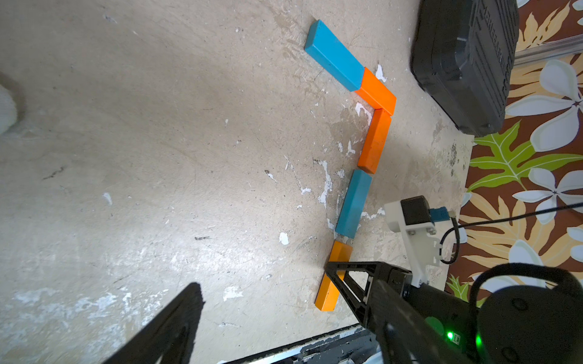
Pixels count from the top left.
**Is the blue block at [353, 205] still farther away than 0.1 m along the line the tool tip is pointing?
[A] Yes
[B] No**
A

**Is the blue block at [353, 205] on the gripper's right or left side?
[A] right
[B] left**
A

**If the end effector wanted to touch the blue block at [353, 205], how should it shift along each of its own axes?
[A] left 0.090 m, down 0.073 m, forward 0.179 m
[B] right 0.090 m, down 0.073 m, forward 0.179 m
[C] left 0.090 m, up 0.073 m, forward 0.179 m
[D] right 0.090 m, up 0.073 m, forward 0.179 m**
B

